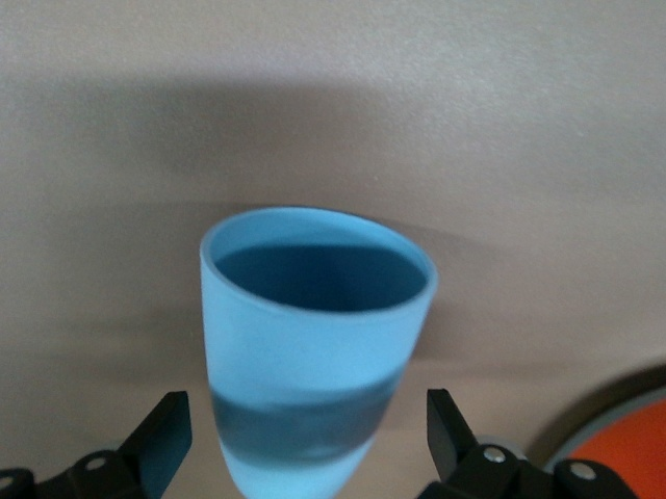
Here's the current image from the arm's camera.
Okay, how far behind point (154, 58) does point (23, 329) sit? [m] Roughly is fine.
0.04

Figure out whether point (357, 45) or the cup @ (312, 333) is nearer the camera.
cup @ (312, 333)

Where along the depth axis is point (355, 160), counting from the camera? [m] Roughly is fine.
0.16

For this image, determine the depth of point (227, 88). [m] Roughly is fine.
0.15

